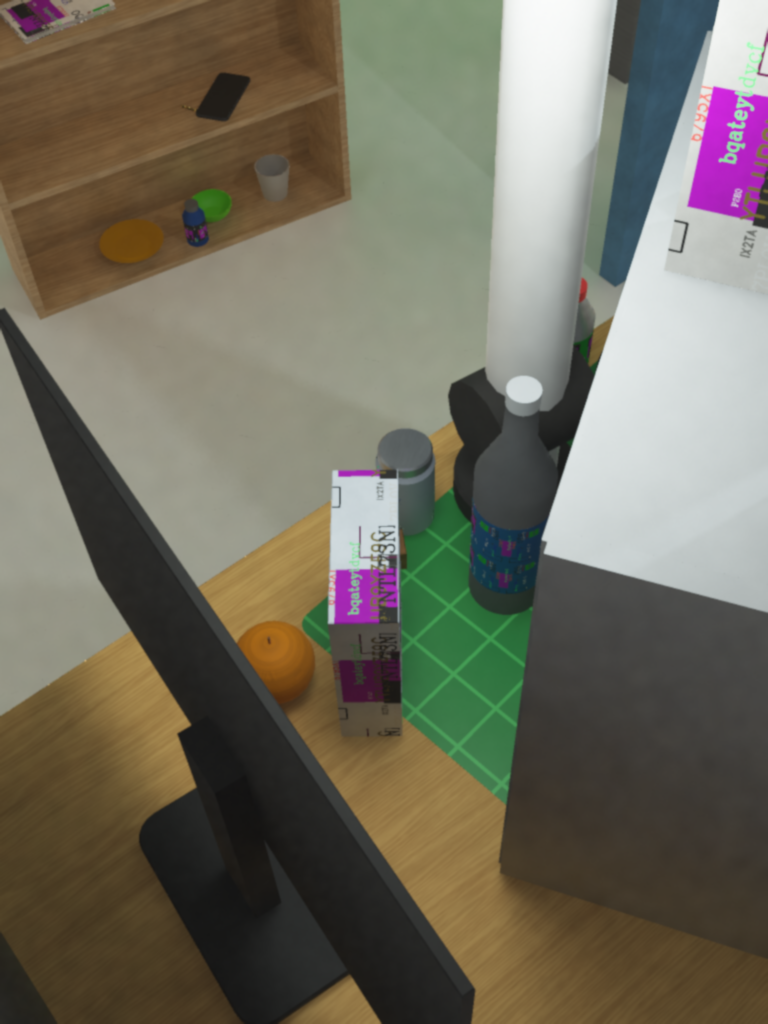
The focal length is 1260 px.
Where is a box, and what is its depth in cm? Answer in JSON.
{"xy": [366, 602], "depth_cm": 103.5}
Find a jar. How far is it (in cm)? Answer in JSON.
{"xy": [412, 476], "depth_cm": 124.5}
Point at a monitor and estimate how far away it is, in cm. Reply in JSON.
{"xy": [244, 783], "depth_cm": 88.4}
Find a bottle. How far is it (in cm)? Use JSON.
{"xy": [511, 505], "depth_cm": 111.8}
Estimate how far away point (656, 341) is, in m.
0.793
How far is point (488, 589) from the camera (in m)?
1.242
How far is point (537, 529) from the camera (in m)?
1.157
